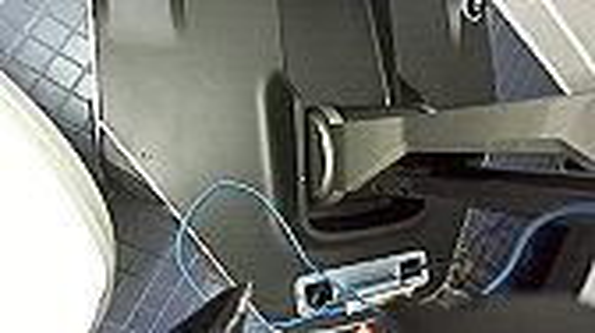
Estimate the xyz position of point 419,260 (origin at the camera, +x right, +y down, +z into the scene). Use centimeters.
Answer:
(19.8, 13.3, 49.7)

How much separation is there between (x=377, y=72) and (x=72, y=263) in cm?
47.5

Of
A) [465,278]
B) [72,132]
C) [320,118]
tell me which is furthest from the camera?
[465,278]

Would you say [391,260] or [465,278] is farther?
[465,278]

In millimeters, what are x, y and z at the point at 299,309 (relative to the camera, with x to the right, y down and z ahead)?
(8, 176, 414)

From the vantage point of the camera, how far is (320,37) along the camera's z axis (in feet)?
1.60

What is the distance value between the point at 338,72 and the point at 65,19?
50.5 centimetres

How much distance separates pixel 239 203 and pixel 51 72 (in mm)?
466

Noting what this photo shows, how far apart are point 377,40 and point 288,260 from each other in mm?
378

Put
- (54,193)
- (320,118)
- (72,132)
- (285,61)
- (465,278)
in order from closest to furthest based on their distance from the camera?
(54,193), (320,118), (285,61), (72,132), (465,278)

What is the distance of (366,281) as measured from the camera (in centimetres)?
46.0

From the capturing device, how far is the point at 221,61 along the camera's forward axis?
0.40 meters

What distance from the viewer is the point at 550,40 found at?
3.631ft

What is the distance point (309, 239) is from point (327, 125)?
15.3 centimetres

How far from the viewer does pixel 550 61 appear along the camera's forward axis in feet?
3.85

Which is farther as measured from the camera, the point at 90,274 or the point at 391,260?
the point at 391,260

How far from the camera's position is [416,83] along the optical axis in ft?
1.67

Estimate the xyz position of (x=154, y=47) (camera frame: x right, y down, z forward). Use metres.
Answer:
(-0.163, -0.149, 0.369)

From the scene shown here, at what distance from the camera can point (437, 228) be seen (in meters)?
0.51

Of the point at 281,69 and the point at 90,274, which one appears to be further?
the point at 281,69

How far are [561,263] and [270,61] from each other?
3.662ft

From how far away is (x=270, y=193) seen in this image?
40.4 cm

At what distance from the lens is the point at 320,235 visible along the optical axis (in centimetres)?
40.5
